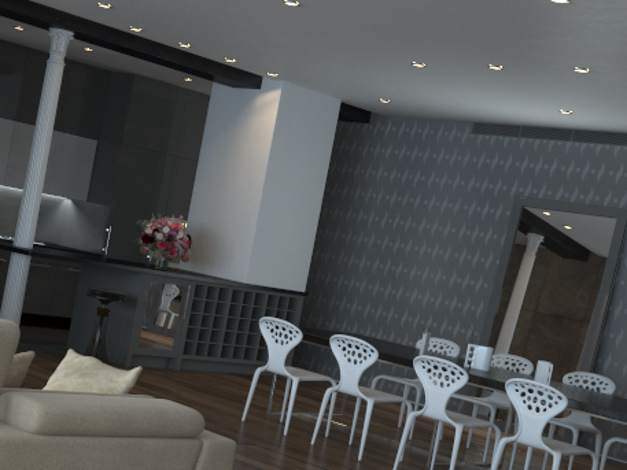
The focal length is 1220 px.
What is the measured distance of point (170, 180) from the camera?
1431 centimetres

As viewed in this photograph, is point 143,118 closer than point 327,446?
No

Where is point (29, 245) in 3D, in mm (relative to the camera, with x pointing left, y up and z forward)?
(2514, -94, 10604)

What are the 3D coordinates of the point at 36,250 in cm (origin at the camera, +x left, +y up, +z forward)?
(246, -13, 1062)

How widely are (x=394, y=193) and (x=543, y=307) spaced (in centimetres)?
226

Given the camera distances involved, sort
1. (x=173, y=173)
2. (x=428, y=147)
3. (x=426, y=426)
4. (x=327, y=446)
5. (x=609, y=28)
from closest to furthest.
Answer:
(x=609, y=28), (x=327, y=446), (x=426, y=426), (x=428, y=147), (x=173, y=173)

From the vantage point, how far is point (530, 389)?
328 inches

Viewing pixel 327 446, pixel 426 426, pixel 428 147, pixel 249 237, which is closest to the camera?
pixel 327 446

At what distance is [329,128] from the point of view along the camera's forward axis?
42.2 feet

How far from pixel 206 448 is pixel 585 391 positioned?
512 cm

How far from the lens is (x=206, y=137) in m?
12.8

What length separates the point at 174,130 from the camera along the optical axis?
561 inches

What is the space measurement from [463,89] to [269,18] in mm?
2487

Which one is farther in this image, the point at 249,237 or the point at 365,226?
the point at 365,226

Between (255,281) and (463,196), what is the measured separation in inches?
92.7

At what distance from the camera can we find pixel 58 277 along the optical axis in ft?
43.3

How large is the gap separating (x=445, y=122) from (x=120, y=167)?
11.9ft

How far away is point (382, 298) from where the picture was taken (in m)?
13.4

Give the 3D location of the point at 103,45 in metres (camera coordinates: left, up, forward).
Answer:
(1.94, 1.76, 11.18)

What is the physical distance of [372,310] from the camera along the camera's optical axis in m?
13.4

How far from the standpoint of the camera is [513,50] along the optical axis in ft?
28.6

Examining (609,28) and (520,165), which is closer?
(609,28)

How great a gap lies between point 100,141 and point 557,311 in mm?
5457
